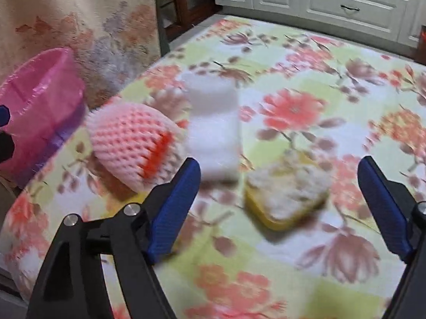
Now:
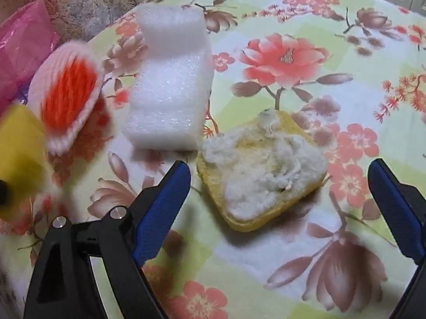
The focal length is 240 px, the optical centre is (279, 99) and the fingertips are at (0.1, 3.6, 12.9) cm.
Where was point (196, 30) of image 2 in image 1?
[231, 94]
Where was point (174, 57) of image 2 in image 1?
[216, 113]
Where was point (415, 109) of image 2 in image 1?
[393, 139]
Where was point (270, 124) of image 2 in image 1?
[292, 158]
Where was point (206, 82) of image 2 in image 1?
[238, 130]
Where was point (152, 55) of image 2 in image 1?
[199, 112]
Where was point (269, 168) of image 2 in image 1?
[293, 186]
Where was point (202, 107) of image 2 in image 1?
[238, 149]
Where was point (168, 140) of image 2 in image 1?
[217, 174]
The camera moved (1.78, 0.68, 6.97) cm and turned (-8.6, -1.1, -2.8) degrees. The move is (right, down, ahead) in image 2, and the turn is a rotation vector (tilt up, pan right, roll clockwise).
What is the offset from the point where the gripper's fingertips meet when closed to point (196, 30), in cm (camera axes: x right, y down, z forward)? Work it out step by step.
Match in image 1: (231, 94)
Lens distortion: too large to triangulate
Estimated depth ≈ 15.9 cm
Right of the camera ≈ -5.9 cm
Down from the camera ≈ -4.9 cm
Offset = (right, down, depth) − fingertips = (-5.9, -4.9, 15.9) − (0.1, 3.6, 12.9) = (-6.0, -8.5, 3.0) cm
Would the fingertips close on that exact spot? no
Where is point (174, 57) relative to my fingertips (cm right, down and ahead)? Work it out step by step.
Match in image 1: (216, 113)
Lens distortion: too large to triangulate
Estimated depth ≈ 16.0 cm
Right of the camera ≈ -7.6 cm
Down from the camera ≈ -3.0 cm
Offset = (right, down, depth) − fingertips = (-7.6, -3.0, 16.0) − (0.1, 3.6, 12.9) = (-7.7, -6.6, 3.1) cm
Would the fingertips close on that exact spot? no
